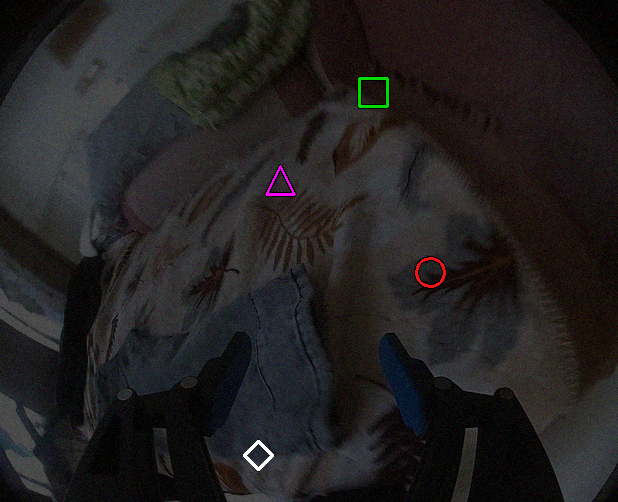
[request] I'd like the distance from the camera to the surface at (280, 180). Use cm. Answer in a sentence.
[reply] The distance from the camera to the surface at (280, 180) is 38.3 cm.
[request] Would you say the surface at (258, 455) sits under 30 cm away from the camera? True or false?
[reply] True
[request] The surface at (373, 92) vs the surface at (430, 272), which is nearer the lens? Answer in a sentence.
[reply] Between the surface at (373, 92) and the surface at (430, 272), the one more in the foreground is the surface at (430, 272).
